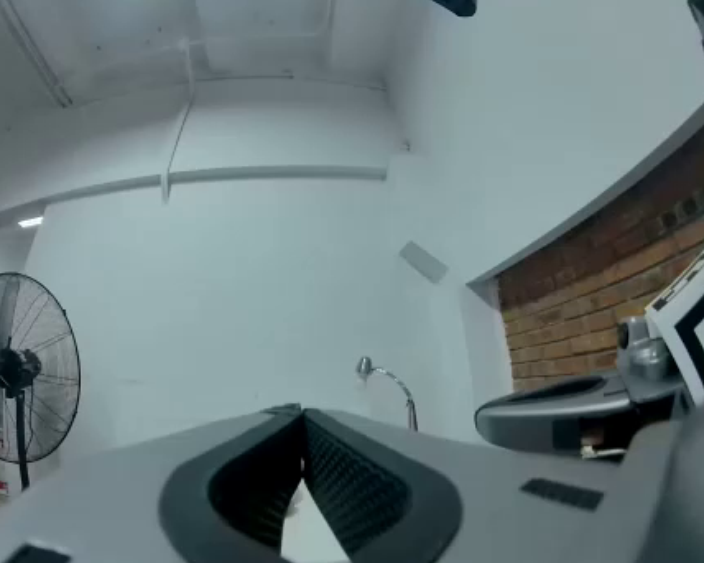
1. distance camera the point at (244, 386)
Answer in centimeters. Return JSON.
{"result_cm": 85.7}
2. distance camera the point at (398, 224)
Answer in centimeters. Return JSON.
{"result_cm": 127.7}
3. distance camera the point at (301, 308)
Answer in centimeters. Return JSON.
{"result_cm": 103.0}
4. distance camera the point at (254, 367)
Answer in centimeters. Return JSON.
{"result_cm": 89.3}
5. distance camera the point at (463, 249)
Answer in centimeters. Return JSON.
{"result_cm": 109.8}
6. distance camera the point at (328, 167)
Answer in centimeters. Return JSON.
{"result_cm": 130.3}
